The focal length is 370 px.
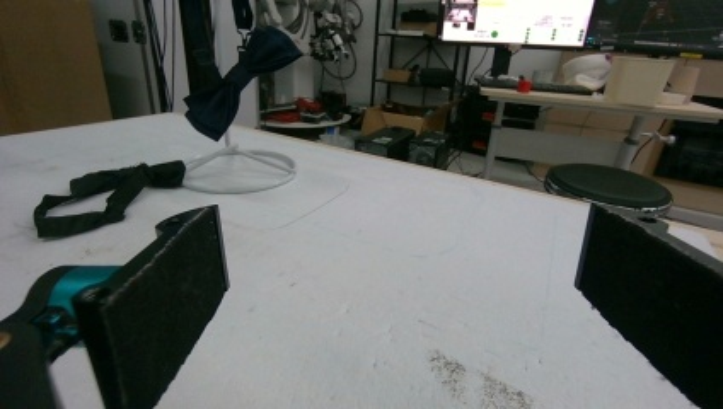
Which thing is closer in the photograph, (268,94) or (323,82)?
(268,94)

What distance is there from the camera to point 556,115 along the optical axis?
2294 millimetres

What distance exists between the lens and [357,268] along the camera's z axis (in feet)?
0.875

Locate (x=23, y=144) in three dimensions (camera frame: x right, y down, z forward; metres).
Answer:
(-0.442, -0.078, 0.480)

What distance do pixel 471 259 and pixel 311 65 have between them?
10.631 ft

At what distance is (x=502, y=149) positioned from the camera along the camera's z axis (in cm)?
182.1

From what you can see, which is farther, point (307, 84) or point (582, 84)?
point (307, 84)

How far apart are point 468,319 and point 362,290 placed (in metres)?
0.068

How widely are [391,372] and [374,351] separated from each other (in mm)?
15

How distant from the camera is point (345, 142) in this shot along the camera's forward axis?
285.1cm

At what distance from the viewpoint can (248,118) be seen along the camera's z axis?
2514mm

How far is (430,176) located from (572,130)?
218.1 centimetres

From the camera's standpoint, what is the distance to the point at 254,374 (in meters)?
0.179

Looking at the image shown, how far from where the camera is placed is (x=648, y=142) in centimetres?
198.5

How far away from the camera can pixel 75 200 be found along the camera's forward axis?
338 mm

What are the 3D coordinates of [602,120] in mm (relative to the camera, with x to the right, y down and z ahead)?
(1376, -477, 2098)

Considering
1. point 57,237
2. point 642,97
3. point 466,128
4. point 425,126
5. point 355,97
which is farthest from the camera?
point 355,97
